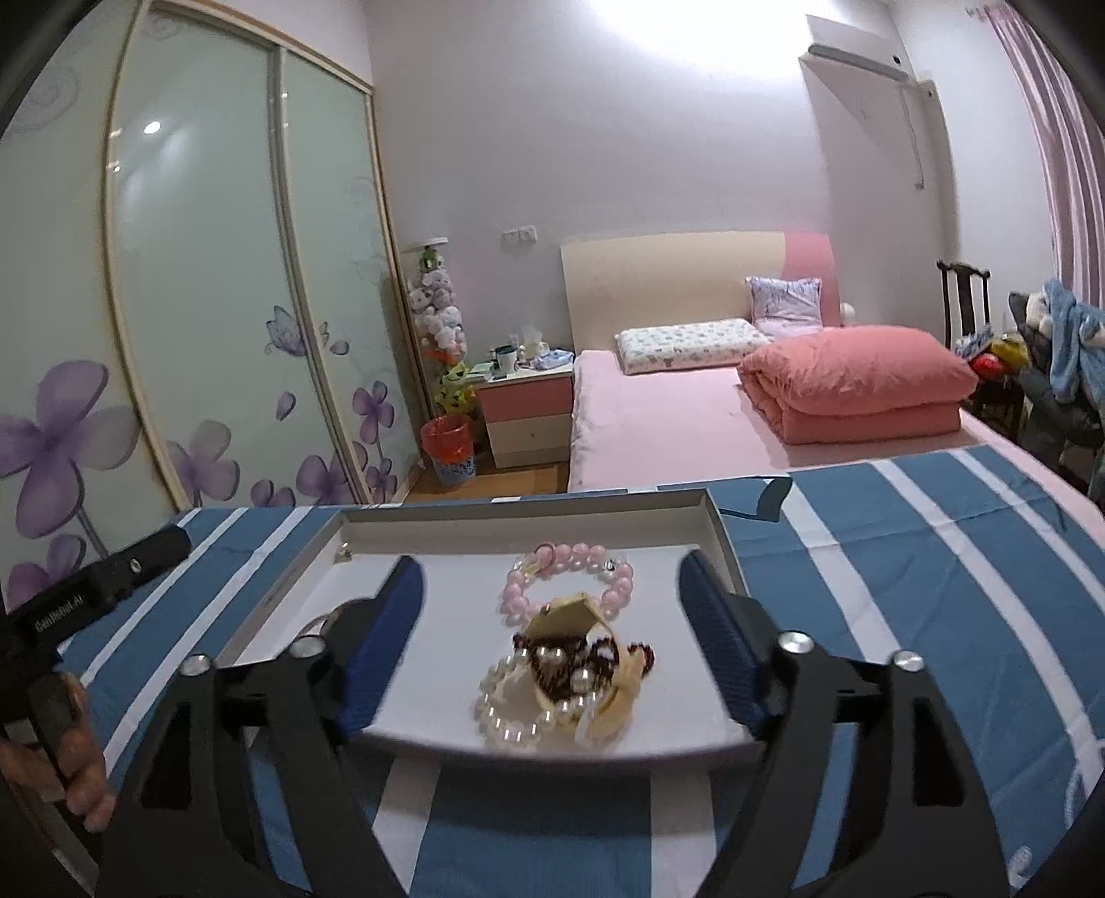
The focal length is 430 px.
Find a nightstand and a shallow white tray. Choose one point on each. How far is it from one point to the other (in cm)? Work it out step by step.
Nightstand: pixel (527, 407), depth ≈ 196.4 cm
Shallow white tray: pixel (466, 550), depth ≈ 33.5 cm
Gap across the image ≈ 27.5 cm
Depth gap = 196.4 - 33.5 = 162.9 cm
Distance = sqrt(gap across the image^2 + depth gap^2) = sqrt(27.5^2 + 162.9^2) = 165.2 cm
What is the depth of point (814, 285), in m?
1.759
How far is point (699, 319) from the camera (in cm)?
195.7
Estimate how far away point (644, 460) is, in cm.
108.4
